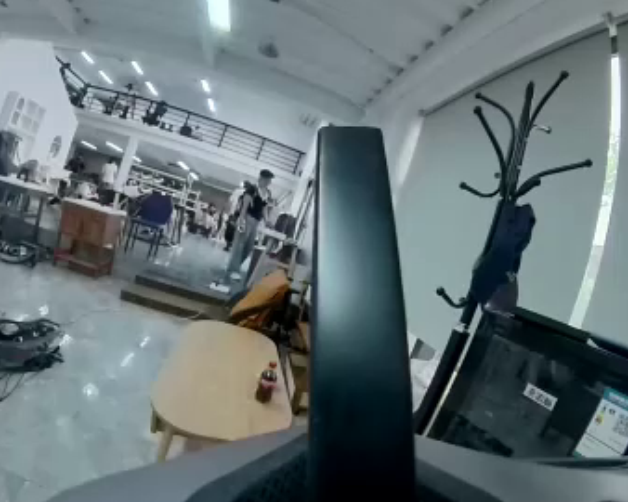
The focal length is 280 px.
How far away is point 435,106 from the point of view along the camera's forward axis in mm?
2322

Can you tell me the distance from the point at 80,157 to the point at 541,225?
7.924m

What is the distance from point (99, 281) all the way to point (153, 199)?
4.218 ft

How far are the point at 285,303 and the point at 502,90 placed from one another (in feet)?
7.579

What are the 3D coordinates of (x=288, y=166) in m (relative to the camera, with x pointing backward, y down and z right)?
(-6.801, -2.052, -0.612)

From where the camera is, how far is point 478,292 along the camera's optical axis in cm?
64.4

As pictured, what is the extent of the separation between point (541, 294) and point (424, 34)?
85.54 inches

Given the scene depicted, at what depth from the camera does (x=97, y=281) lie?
2746 millimetres

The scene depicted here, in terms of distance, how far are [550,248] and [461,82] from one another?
5.099 feet

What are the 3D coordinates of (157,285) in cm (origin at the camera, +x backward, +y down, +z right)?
(-289.8, 34.6, -172.6)

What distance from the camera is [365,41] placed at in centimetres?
228.3

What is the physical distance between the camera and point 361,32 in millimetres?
2178

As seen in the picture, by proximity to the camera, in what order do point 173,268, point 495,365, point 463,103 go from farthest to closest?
point 173,268 → point 463,103 → point 495,365

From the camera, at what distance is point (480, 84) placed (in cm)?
183.0

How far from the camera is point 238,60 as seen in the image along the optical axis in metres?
3.080

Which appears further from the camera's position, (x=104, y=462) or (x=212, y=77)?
(x=212, y=77)

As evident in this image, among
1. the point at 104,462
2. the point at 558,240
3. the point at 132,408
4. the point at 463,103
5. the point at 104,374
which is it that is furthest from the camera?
the point at 463,103

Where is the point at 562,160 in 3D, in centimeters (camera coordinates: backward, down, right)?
(-114.1, -50.3, 125.4)

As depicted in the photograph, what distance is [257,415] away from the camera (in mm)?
884

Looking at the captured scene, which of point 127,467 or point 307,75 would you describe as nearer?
point 127,467

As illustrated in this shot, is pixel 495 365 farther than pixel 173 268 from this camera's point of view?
No

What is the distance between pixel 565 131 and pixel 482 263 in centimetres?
124.3

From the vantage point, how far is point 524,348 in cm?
40.9
